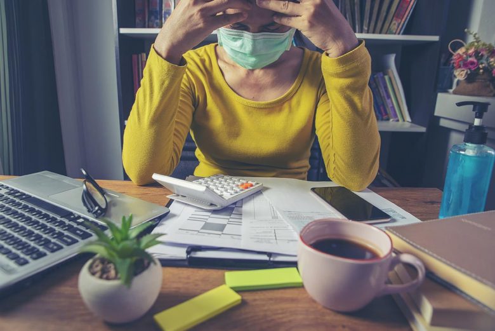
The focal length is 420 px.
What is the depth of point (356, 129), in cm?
81.7
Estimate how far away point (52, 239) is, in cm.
49.3
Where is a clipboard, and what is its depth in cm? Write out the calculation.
Location: (223, 257)
Edges: (151, 252), (296, 263)
Size in pixels = √((296 − 151)² + (263 − 252)²) = 145 px
Real size ≈ 17.1 cm
Depth = focal length × real size / size in pixels = 420 × 17.1 / 145 = 49.5 cm
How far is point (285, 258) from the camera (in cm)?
50.3
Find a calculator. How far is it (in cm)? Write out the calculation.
Location: (209, 190)
Edges: (152, 177), (259, 190)
Size in pixels = √((259 − 152)² + (190 − 177)²) = 108 px
Real size ≈ 16.7 cm
Depth = focal length × real size / size in pixels = 420 × 16.7 / 108 = 64.9 cm
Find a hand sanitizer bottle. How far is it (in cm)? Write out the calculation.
Location: (468, 168)
Edges: (459, 214), (482, 102)
Size in pixels = √((482 − 459)² + (214 − 102)²) = 114 px
Real size ≈ 16.2 cm
Depth = focal length × real size / size in pixels = 420 × 16.2 / 114 = 59.7 cm
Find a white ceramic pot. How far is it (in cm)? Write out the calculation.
Location: (120, 294)
Edges: (82, 297), (159, 290)
Size in pixels = √((159 − 82)² + (297 − 290)²) = 77 px
Real size ≈ 7.2 cm
Depth = focal length × real size / size in pixels = 420 × 7.2 / 77 = 39.3 cm
